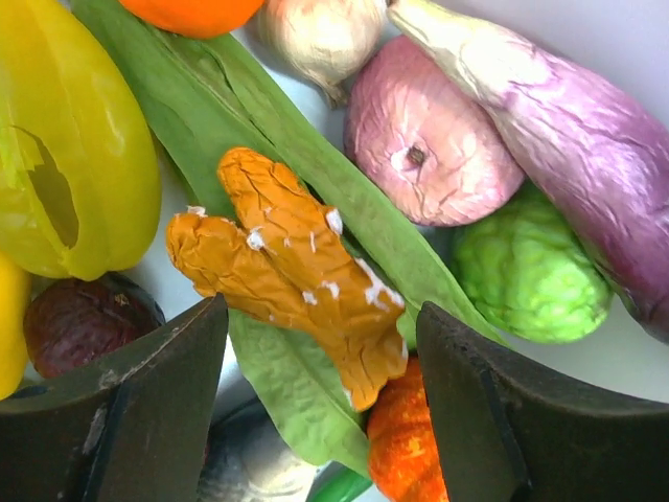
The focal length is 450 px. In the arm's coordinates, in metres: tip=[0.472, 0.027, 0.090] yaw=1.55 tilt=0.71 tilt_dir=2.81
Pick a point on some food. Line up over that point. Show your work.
Food: at (48, 131)
Where the gripper would land: (319, 312)
Offset right in the image ≈ -0.080 m
Offset up in the image ≈ 0.058 m
Image right, in the arm's axes = (cos(yaw), sin(yaw)) = (cos(1.55), sin(1.55)) = (0.021, 1.000)
Image up, in the arm's axes = (-sin(yaw), cos(yaw)) = (-1.000, 0.021)
Move = offset right × image right + offset up × image up = -0.080 × (0.021, 1.000) + 0.058 × (-1.000, 0.021) = (-0.060, -0.079) m
New position = tip + move = (0.472, 0.027) + (-0.060, -0.079) = (0.412, -0.052) m
Distance to move = √((-0.060)² + (-0.079)²) = 0.099 m
Already lined up (within 0.02 m)? 0.099 ≥ 0.02, so no
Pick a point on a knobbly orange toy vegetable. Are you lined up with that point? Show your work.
Knobbly orange toy vegetable: at (285, 274)
Where the gripper would land: (319, 312)
Offset right in the image ≈ -0.011 m
Offset up in the image ≈ 0.016 m
Image right, in the arm's axes = (cos(yaw), sin(yaw)) = (cos(1.55), sin(1.55)) = (0.021, 1.000)
Image up, in the arm's axes = (-sin(yaw), cos(yaw)) = (-1.000, 0.021)
Move = offset right × image right + offset up × image up = -0.011 × (0.021, 1.000) + 0.016 × (-1.000, 0.021) = (-0.016, -0.011) m
New position = tip + move = (0.472, 0.027) + (-0.016, -0.011) = (0.456, 0.016) m
Distance to move = √((-0.016)² + (-0.011)²) = 0.019 m
Lined up (within 0.02 m)? 0.019 < 0.02, so yes
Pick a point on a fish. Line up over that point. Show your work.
Fish: at (254, 471)
Where the gripper would land: (319, 312)
Offset right in the image ≈ -0.020 m
Offset up in the image ≈ -0.081 m
Image right, in the arm's axes = (cos(yaw), sin(yaw)) = (cos(1.55), sin(1.55)) = (0.021, 1.000)
Image up, in the arm's axes = (-sin(yaw), cos(yaw)) = (-1.000, 0.021)
Move = offset right × image right + offset up × image up = -0.020 × (0.021, 1.000) + (-0.081) × (-1.000, 0.021) = (0.081, -0.022) m
New position = tip + move = (0.472, 0.027) + (0.081, -0.022) = (0.553, 0.005) m
Distance to move = √(0.081² + (-0.022)²) = 0.084 m
Already lined up (within 0.02 m)? 0.084 ≥ 0.02, so no
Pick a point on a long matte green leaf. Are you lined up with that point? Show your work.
Long matte green leaf: at (298, 386)
Where the gripper would land: (319, 312)
Offset right in the image ≈ -0.002 m
Offset up in the image ≈ -0.039 m
Image right, in the arm's axes = (cos(yaw), sin(yaw)) = (cos(1.55), sin(1.55)) = (0.021, 1.000)
Image up, in the arm's axes = (-sin(yaw), cos(yaw)) = (-1.000, 0.021)
Move = offset right × image right + offset up × image up = -0.002 × (0.021, 1.000) + (-0.039) × (-1.000, 0.021) = (0.039, -0.003) m
New position = tip + move = (0.472, 0.027) + (0.039, -0.003) = (0.511, 0.024) m
Distance to move = √(0.039² + (-0.003)²) = 0.039 m
Lined up (within 0.02 m)? 0.039 ≥ 0.02, so no
